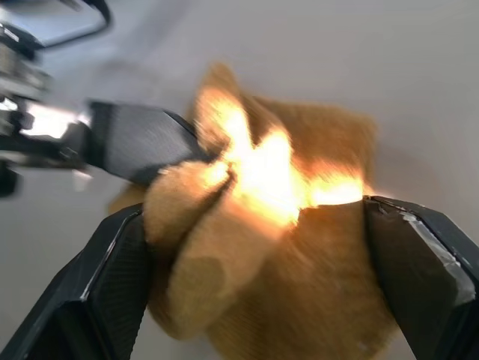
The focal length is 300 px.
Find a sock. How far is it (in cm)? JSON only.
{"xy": [300, 188], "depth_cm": 9.4}
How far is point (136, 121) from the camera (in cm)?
11.5
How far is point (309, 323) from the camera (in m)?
0.080
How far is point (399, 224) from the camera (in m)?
0.074
